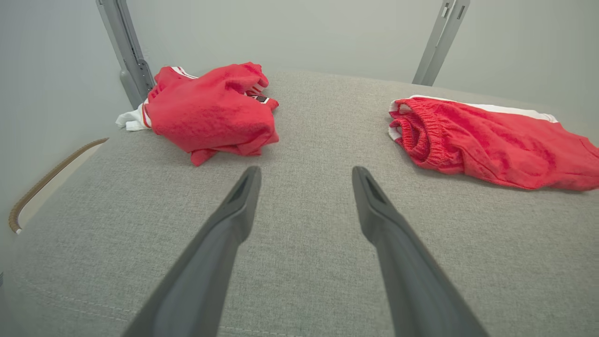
- The spot at x=291, y=321 — depth?
- 0.178 metres.
- Kindly provide the distance between the spot at x=370, y=281 and the spot at x=529, y=21.
- 0.920 metres.
- I need the actual distance from the spot at x=284, y=33 to the spot at x=291, y=321, not the on-screen one.
- 0.773 metres.
- From the camera, how far is the spot at x=529, y=21?
- 0.635 metres.
- dist the spot at x=333, y=318 to the spot at x=60, y=31?
- 0.786 metres.
